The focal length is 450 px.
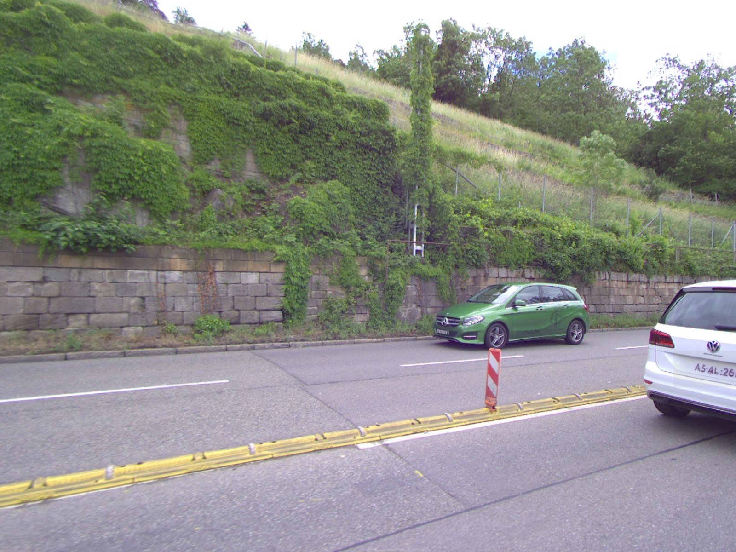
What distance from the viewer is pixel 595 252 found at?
15.5 m

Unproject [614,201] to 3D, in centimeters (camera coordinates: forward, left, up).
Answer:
(2355, -1328, 383)

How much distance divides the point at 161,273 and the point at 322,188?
485 cm

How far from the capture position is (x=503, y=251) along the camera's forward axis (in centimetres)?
1421

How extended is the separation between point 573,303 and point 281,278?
24.6ft

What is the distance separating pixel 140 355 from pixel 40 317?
6.51 feet

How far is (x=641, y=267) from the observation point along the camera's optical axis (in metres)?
17.3

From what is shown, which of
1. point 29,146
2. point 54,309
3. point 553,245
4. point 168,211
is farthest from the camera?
point 553,245

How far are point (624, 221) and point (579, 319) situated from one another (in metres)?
10.7

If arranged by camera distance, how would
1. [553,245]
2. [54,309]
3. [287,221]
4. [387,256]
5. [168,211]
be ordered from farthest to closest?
[553,245]
[387,256]
[287,221]
[168,211]
[54,309]

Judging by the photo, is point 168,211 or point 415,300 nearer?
point 168,211

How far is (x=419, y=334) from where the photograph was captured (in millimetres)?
11954

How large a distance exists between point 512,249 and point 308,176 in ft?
22.3

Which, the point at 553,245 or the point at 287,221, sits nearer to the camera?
the point at 287,221

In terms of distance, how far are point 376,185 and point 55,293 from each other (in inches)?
349

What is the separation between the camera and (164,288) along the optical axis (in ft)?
33.0

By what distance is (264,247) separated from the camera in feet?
36.6

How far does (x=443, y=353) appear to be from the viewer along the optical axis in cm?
916

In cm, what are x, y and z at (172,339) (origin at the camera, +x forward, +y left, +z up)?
(962, 400, -127)

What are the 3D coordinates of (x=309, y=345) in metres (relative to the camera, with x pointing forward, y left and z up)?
(10.52, 1.33, -1.53)

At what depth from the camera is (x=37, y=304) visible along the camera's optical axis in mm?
9061

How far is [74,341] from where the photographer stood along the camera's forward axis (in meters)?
8.82

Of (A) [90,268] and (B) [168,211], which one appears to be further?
(B) [168,211]
